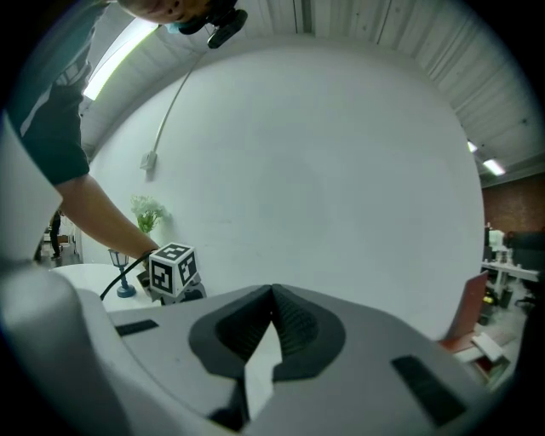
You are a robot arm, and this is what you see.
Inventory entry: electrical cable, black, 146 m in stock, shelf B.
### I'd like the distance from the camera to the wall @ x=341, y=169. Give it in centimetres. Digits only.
36.9

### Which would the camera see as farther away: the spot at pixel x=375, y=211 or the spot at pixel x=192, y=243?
spot at pixel x=192, y=243

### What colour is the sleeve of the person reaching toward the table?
The sleeve is dark green.

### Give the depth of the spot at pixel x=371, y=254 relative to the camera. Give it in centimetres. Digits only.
34.1

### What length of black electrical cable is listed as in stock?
146 m

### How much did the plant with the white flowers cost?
Can't tell from the photo

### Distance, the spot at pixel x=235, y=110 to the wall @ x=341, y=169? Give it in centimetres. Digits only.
50.3

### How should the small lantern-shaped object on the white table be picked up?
Gently, keeping it upright

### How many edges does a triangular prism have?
Nine edges

